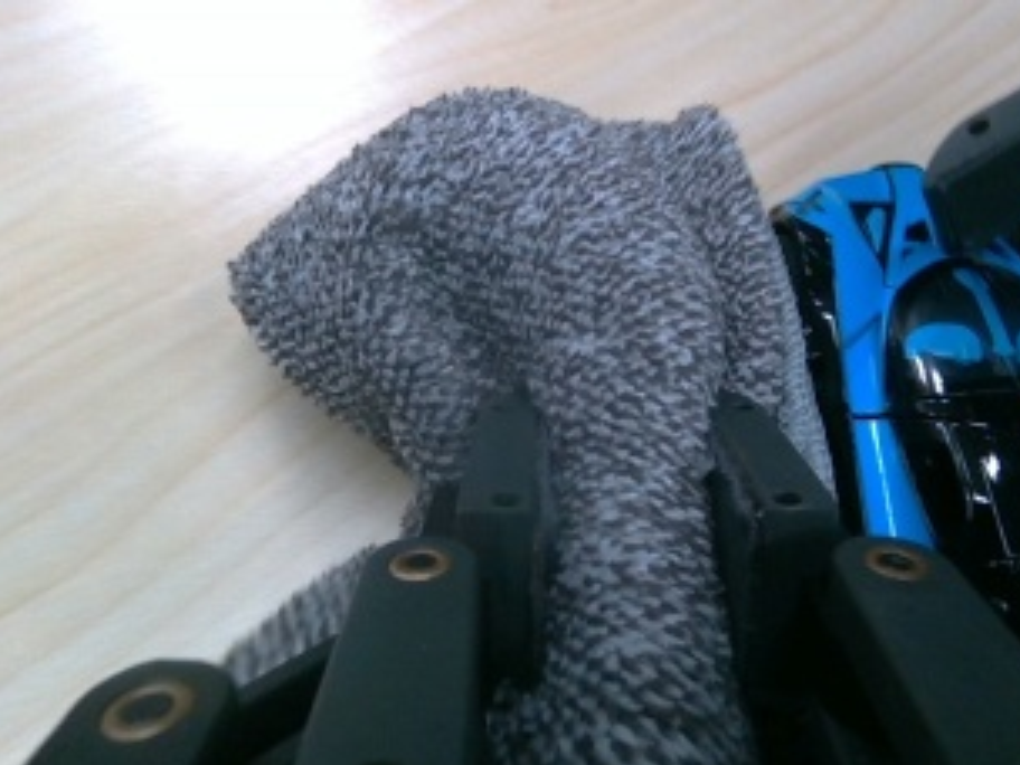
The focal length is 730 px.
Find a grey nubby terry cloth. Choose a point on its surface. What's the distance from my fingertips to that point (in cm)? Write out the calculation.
Where the fingertips would meet: at (609, 451), depth ≈ 11.4 cm
Grey nubby terry cloth: at (528, 246), depth ≈ 8.7 cm
Forward = object depth − fingertip depth = 8.7 − 11.4 = -2.7 cm
Right of the fingertips ≈ -1.2 cm
Down from the fingertips ≈ -2.6 cm
Total distance = √(forward² + right² + down²) = √((-2.7)² + (-1.2)² + (-2.6)²) = 3.9 cm
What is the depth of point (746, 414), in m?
0.085
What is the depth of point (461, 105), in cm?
9.4
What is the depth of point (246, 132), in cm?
15.8
